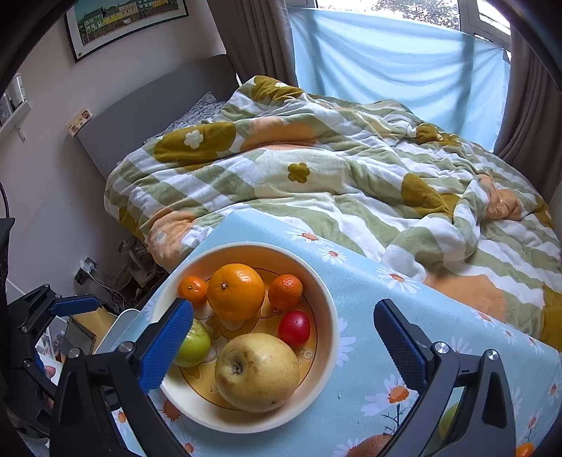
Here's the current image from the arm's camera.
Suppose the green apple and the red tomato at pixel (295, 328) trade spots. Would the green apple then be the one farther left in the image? no
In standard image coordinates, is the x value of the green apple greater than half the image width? no
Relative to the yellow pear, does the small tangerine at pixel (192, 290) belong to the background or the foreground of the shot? the background
